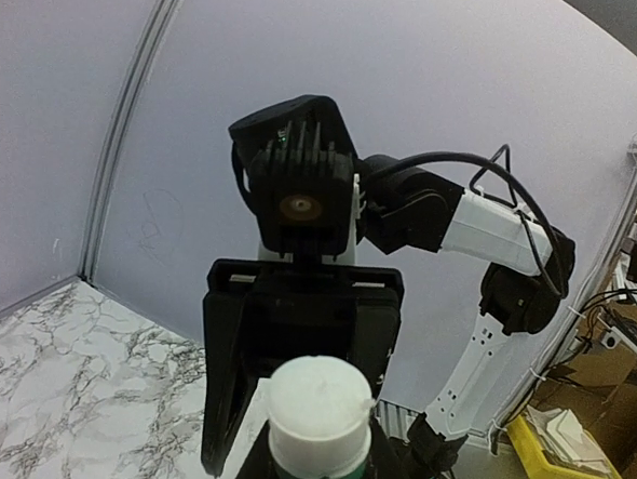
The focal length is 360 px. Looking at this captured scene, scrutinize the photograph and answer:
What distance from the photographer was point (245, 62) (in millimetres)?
615

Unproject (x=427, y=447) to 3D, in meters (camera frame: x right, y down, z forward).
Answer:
(0.161, 0.306, 0.464)

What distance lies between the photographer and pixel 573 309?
0.620m

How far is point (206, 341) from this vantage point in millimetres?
153

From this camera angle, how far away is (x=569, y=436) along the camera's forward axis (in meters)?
0.667

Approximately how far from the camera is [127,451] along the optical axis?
381 mm

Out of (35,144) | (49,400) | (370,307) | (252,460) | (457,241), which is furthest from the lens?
(35,144)

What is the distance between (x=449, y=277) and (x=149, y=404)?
572 millimetres

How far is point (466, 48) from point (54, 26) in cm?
69.2

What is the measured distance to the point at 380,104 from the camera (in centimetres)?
60.6

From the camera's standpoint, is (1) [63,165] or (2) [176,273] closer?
(1) [63,165]

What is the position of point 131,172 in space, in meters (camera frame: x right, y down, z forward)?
(-0.391, -0.140, 0.685)

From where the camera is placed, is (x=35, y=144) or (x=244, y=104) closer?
(x=35, y=144)

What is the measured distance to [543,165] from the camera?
1.936 feet

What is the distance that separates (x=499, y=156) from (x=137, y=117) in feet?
2.320

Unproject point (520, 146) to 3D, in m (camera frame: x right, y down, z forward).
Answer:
(0.373, -0.172, 0.589)

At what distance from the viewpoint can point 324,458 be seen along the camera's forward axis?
0.052 metres

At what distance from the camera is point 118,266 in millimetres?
734

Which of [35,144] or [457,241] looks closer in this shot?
[457,241]

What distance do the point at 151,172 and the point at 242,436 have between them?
523 millimetres

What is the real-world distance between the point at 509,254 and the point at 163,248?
0.639 m

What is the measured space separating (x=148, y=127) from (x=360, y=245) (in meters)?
0.484

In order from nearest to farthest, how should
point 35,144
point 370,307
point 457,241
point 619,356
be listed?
point 370,307, point 457,241, point 35,144, point 619,356
